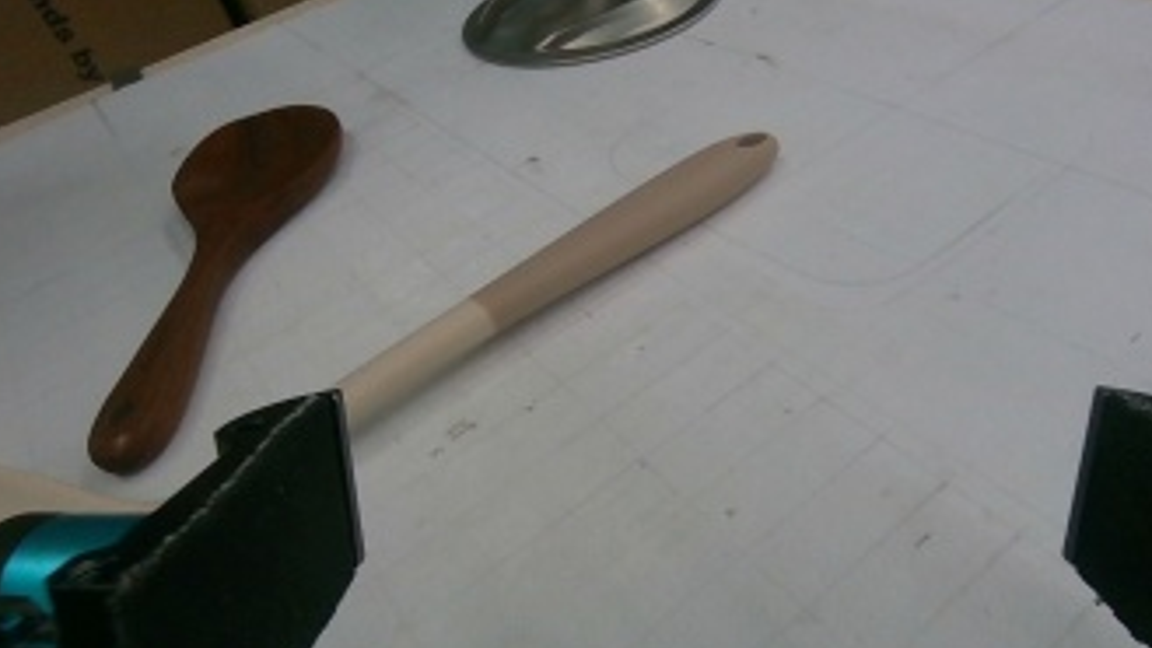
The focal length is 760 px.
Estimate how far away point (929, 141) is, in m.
0.279
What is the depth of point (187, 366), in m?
0.251
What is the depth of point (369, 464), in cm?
21.9
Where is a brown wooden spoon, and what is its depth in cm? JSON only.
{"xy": [257, 169], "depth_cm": 33.3}
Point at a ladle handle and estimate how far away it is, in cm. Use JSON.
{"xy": [141, 411], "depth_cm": 23.3}
